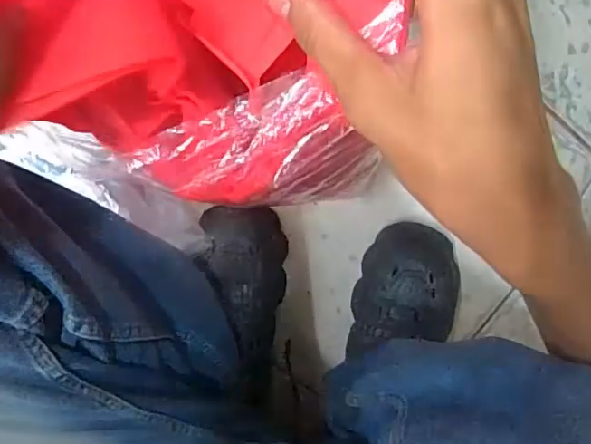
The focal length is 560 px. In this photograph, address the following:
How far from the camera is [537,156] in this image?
6.82 inches

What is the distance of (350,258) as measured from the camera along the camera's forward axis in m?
0.590

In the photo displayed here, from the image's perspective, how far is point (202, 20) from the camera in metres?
0.223

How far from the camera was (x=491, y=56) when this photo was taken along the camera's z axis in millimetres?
157

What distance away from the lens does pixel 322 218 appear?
0.589 meters

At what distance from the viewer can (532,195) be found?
176 mm

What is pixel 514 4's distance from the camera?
0.546 feet

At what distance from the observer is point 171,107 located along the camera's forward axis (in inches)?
9.14

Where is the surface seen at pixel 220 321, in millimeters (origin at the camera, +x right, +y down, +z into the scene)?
(-63, 86, 474)

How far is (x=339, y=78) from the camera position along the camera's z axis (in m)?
0.194
